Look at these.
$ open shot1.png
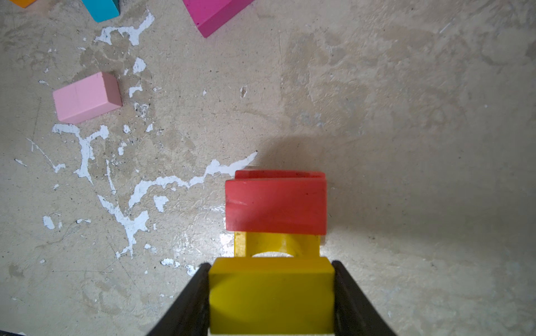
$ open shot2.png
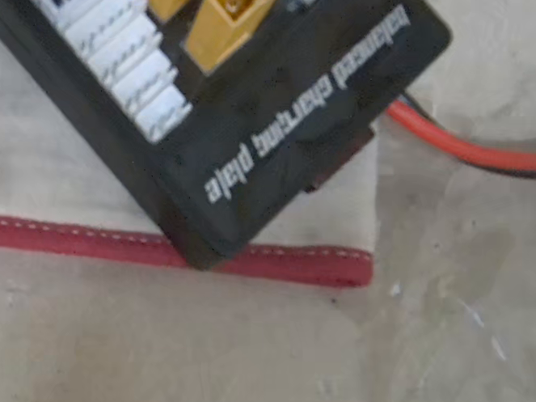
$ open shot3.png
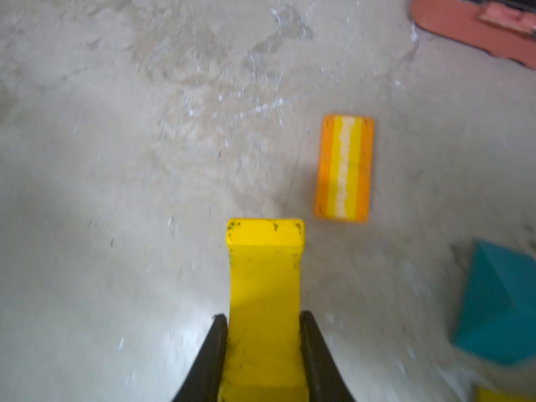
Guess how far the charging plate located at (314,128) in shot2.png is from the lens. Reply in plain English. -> Looks like 11.9cm.
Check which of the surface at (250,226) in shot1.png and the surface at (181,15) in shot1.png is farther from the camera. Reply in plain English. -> The surface at (181,15) in shot1.png.
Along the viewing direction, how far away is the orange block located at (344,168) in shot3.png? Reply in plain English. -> Close to 13.0cm.
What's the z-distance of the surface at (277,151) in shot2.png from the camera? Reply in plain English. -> Estimated at 11.5cm.
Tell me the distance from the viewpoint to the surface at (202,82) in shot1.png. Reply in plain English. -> The camera is 17.8cm from the surface at (202,82) in shot1.png.
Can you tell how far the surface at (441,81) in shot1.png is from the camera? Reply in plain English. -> I'd estimate 14.7cm.
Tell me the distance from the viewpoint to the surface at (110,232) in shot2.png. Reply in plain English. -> The surface at (110,232) in shot2.png sits about 11.6cm away.
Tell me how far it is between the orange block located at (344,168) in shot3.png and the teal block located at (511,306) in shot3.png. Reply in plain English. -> approx 9.2cm
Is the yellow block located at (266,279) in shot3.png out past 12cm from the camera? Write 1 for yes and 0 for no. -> 0
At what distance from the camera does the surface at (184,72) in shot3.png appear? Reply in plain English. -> Roughly 16.3cm.
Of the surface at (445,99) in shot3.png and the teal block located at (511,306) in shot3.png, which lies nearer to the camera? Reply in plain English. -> The teal block located at (511,306) in shot3.png.
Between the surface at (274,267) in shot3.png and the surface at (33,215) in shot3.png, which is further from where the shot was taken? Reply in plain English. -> The surface at (33,215) in shot3.png is further.
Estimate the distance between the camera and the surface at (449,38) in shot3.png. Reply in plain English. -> The surface at (449,38) in shot3.png sits about 15.5cm away.
